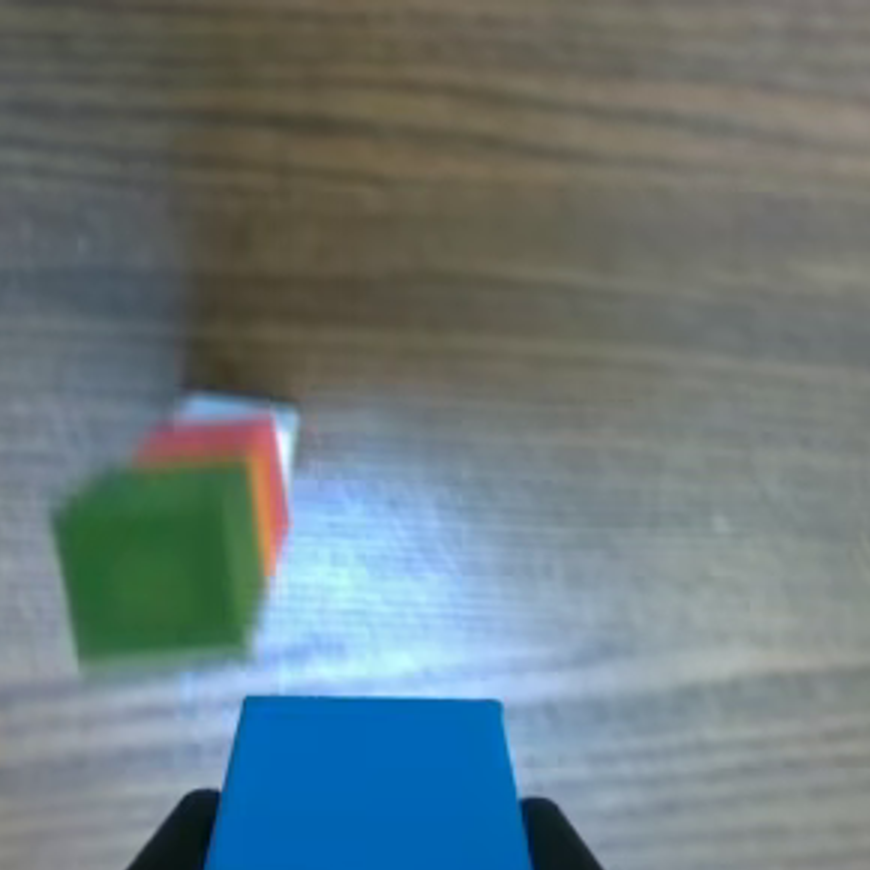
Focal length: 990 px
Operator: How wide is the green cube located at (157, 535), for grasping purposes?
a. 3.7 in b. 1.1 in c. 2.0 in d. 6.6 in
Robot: b.
